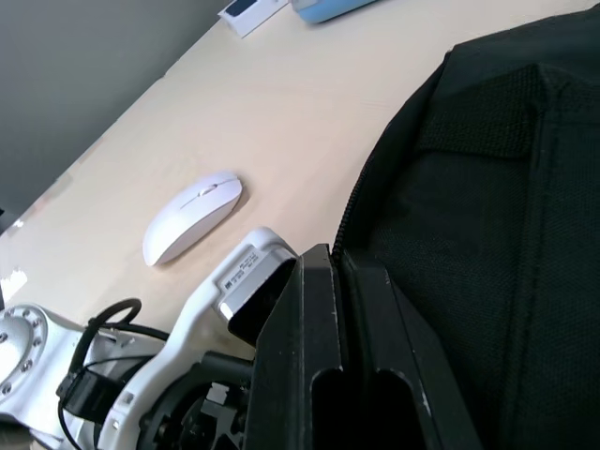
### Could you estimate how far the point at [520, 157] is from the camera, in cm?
10.2 centimetres

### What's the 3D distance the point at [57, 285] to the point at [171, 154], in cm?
18.3 centimetres

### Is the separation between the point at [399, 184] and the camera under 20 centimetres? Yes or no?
yes

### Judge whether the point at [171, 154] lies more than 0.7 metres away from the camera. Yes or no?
no

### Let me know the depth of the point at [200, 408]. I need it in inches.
5.0 inches

